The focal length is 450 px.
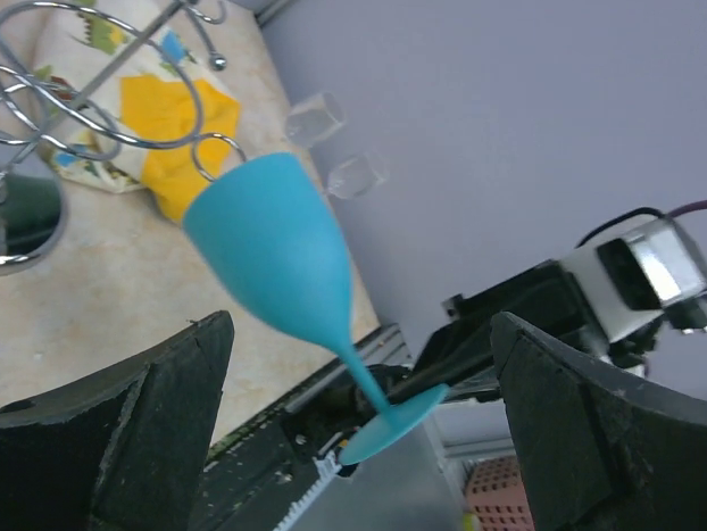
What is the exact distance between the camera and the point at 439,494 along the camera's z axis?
871 mm

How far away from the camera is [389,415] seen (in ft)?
0.81

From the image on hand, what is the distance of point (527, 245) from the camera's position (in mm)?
797

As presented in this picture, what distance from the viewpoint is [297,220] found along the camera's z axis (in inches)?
9.21

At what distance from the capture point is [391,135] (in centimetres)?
88.5

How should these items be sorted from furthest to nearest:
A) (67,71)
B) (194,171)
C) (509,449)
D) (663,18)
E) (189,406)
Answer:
(509,449), (663,18), (194,171), (67,71), (189,406)

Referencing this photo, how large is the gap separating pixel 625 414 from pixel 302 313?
0.18 m

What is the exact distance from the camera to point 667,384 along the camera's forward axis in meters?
0.73

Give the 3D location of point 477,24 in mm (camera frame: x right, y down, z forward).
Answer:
(218, -422, 766)

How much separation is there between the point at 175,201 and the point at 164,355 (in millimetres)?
472

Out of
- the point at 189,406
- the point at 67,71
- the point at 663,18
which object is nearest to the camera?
the point at 189,406

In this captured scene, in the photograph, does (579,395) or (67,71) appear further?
(67,71)

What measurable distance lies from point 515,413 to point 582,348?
0.14 metres

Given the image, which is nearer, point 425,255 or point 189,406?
point 189,406

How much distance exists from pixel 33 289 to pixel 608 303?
47.8 centimetres

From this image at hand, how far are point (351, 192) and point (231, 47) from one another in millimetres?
357

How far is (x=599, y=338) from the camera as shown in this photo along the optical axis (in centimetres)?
24.3

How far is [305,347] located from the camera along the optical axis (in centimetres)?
70.4

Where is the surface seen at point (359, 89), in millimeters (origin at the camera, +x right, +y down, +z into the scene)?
(13, -358, 899)

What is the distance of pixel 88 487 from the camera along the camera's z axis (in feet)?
0.24

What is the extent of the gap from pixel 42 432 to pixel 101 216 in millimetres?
505

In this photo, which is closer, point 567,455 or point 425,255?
point 567,455

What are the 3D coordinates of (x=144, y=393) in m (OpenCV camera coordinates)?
(-0.043, 0.026, 0.091)
